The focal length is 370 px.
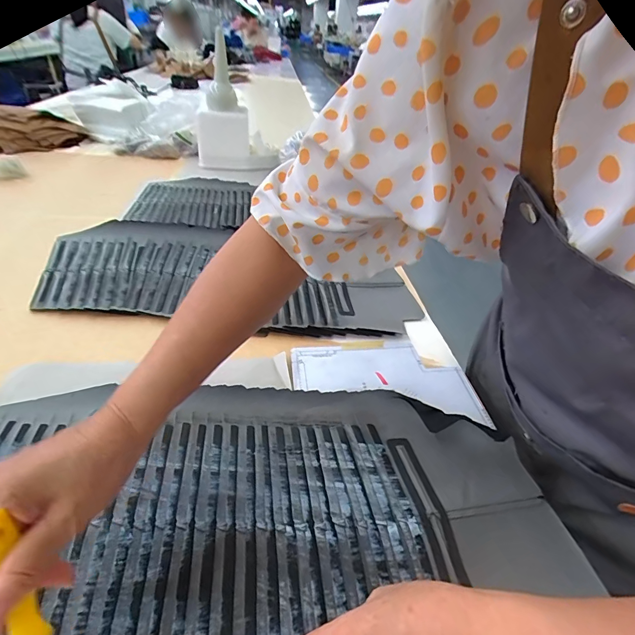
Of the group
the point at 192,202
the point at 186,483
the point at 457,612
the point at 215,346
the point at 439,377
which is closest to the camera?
the point at 457,612

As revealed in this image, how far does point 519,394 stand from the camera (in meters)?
0.408

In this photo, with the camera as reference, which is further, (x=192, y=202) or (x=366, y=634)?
(x=192, y=202)

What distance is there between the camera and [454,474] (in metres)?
0.412

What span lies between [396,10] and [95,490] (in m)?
0.354

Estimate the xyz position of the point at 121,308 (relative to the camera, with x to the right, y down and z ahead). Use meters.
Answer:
(-0.306, -0.015, 0.581)

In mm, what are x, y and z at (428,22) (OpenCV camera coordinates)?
(58, -154, 194)

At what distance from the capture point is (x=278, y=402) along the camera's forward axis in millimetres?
463

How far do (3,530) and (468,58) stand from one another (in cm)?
37.6

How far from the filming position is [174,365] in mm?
291

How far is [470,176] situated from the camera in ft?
0.871

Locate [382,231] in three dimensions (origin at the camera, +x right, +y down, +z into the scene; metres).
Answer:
(0.061, -0.081, 0.350)

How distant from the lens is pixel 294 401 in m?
0.466

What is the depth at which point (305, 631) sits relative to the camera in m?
0.293

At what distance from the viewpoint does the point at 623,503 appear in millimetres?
367

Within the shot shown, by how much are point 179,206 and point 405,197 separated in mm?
763

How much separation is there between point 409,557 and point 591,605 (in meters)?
0.157

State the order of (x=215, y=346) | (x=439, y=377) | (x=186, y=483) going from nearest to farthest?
(x=215, y=346), (x=186, y=483), (x=439, y=377)

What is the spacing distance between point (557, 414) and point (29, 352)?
0.646 m

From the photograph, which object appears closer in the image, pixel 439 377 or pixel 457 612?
pixel 457 612

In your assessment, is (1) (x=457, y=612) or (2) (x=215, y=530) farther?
(2) (x=215, y=530)

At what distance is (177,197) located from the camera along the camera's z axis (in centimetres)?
92.9

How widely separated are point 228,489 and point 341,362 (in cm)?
23.5
